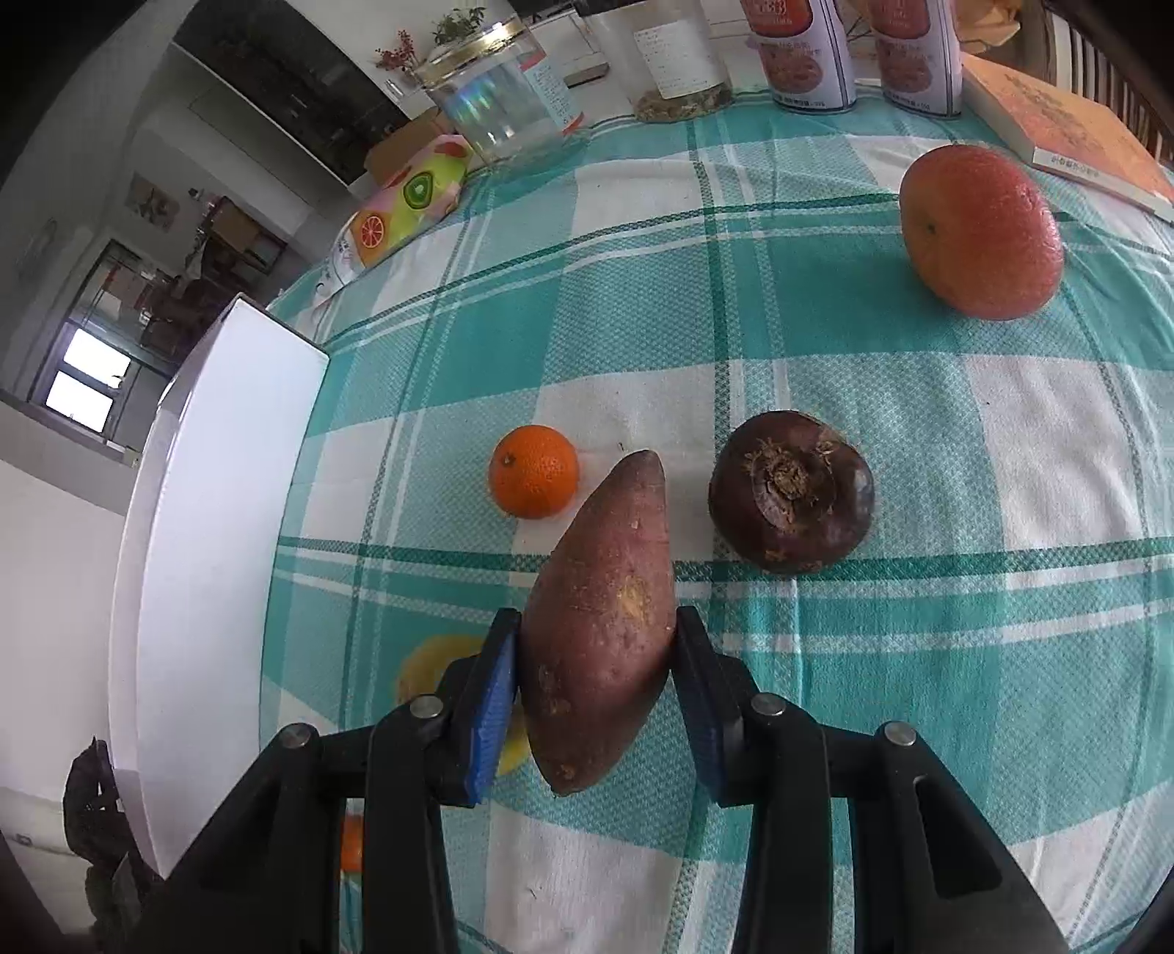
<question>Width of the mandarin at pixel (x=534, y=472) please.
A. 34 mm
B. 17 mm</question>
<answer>A. 34 mm</answer>
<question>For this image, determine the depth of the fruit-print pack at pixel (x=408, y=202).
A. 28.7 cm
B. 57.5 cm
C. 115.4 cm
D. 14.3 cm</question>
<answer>A. 28.7 cm</answer>
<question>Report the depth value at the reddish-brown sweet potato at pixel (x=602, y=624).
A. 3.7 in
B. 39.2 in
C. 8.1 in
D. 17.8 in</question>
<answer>A. 3.7 in</answer>
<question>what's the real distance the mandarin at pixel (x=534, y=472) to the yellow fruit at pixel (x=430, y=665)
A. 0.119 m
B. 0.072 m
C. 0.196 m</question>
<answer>B. 0.072 m</answer>
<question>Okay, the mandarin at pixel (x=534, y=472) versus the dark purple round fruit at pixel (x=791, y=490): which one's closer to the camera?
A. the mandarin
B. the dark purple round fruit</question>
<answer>B. the dark purple round fruit</answer>
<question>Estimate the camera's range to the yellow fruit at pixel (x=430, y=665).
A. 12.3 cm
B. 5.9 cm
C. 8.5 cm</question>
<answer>A. 12.3 cm</answer>
